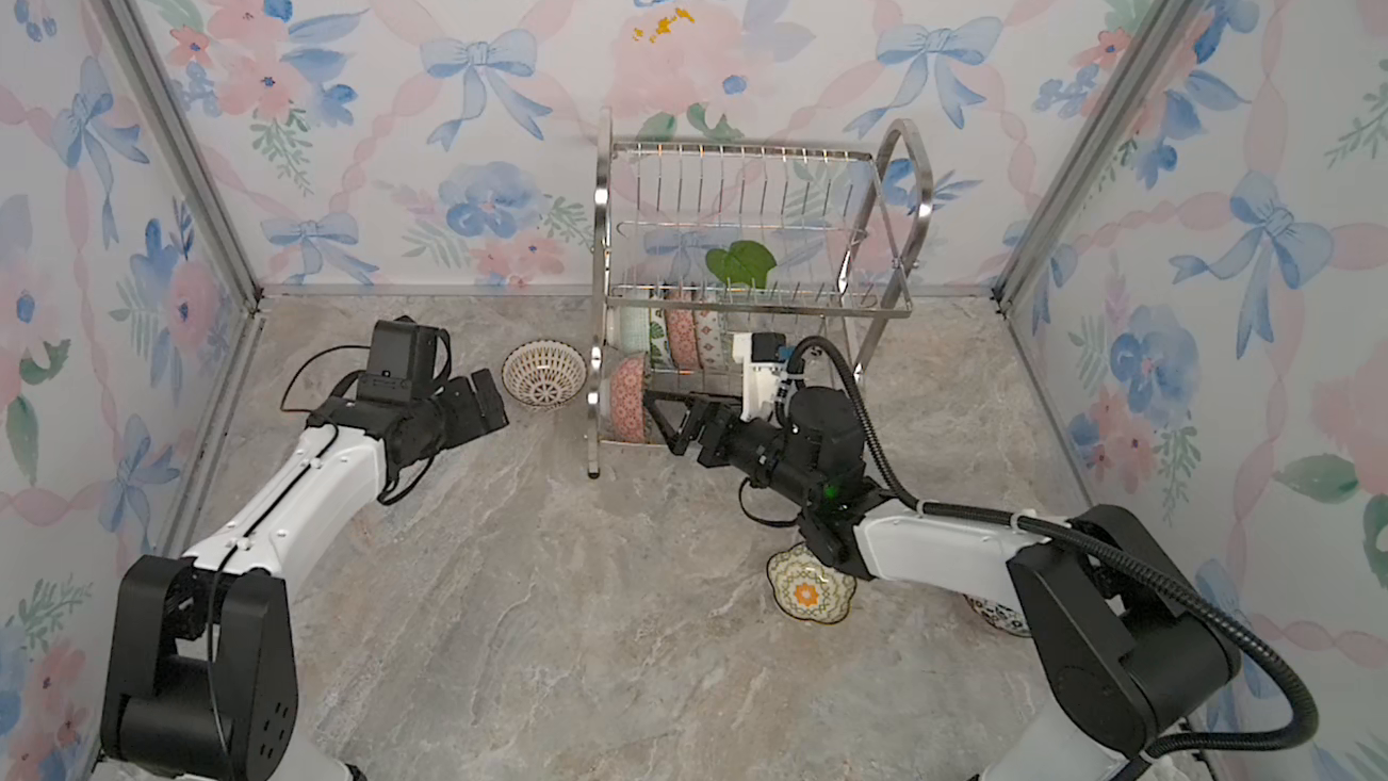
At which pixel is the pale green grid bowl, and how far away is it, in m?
(635, 320), 1.017 m
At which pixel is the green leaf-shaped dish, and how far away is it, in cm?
(747, 263), 87.4 cm
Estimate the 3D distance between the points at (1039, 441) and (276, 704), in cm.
99.4
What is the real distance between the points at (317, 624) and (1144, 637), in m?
0.774
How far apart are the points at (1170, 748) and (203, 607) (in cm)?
61.8
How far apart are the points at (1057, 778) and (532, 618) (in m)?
0.519
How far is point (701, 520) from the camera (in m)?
0.989
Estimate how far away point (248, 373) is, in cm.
115.7
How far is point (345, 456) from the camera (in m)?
0.594
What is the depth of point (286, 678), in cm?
47.5
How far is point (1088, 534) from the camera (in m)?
0.531
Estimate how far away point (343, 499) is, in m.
0.588
